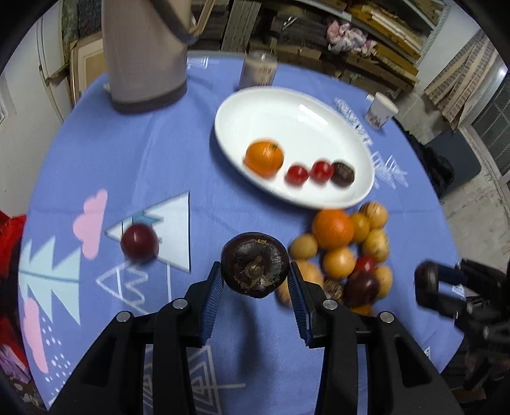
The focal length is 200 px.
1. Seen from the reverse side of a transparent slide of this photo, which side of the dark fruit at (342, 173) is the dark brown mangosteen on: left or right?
Right
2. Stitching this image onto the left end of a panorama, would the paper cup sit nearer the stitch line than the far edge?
Yes
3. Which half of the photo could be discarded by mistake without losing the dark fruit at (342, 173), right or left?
Left
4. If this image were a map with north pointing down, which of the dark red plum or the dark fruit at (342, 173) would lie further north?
The dark red plum
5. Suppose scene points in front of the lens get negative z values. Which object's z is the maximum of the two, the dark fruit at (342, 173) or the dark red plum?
The dark red plum
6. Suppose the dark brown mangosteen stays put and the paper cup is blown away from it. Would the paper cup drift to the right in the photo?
Yes
